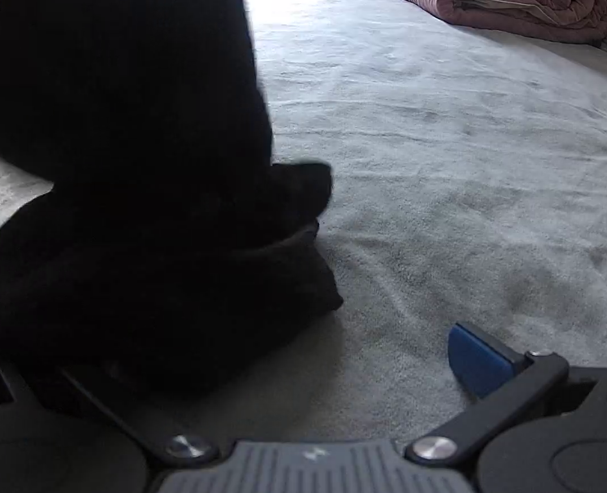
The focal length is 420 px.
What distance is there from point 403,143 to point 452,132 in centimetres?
4.9

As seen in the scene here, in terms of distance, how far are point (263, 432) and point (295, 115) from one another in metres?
0.24

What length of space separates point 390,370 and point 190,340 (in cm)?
6.7

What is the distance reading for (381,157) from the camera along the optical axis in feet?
0.82

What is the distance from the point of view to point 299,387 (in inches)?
5.01

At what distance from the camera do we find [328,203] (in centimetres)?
19.8

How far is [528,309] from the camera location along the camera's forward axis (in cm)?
15.4

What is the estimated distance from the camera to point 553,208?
215mm

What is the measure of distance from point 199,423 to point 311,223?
99mm

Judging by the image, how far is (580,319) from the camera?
0.15 meters

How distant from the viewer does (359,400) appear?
12.7 cm

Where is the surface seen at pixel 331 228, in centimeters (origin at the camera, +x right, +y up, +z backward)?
(1.3, 0.8, -19.3)

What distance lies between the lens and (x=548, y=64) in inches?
20.46

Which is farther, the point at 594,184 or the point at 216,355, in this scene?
the point at 594,184

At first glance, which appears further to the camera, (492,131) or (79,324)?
(492,131)

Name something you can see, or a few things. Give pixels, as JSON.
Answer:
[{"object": "black garment", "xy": [126, 165]}]

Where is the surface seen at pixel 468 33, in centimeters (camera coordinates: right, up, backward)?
(29.8, 38.4, -65.1)

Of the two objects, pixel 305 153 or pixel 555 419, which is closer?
pixel 555 419
